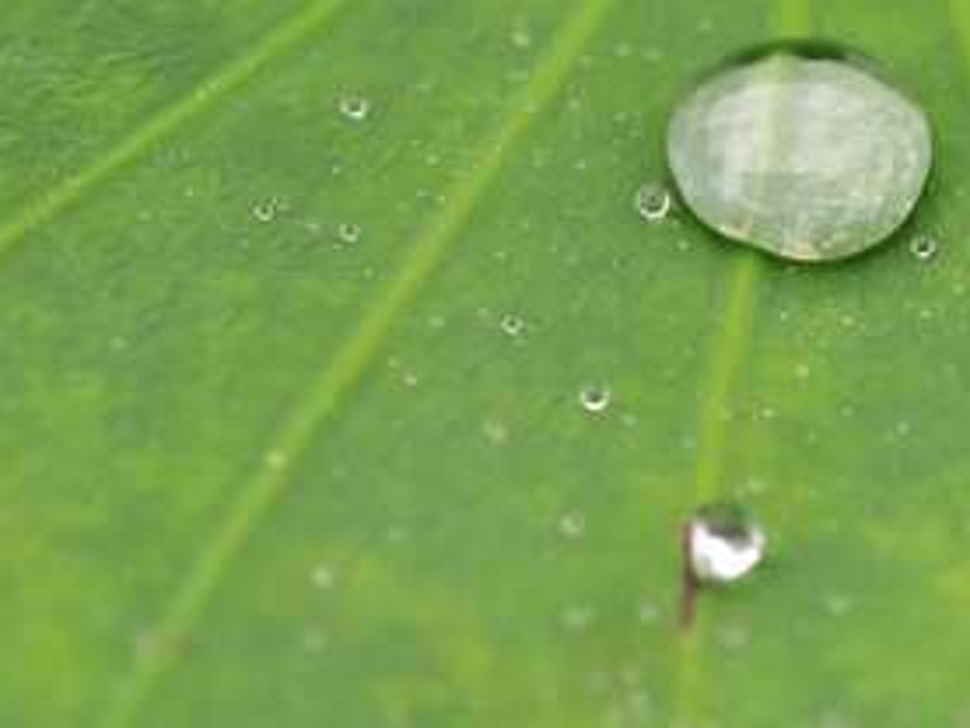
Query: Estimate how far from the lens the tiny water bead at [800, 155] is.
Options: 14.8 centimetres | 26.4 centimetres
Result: 14.8 centimetres
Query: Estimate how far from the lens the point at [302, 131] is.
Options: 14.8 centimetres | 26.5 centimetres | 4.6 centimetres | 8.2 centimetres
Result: 14.8 centimetres
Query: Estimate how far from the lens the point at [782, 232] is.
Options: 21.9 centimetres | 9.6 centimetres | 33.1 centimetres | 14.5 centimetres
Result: 14.5 centimetres
